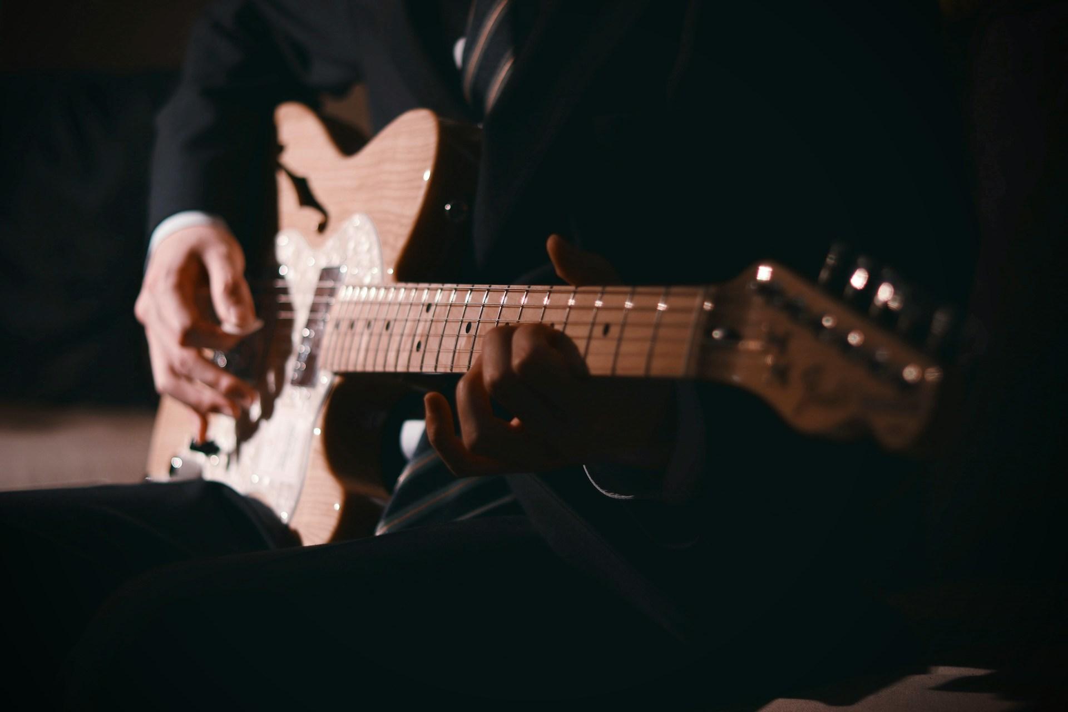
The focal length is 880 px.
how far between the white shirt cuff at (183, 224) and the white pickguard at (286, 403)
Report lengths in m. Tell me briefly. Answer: They're about 0.294 m apart.
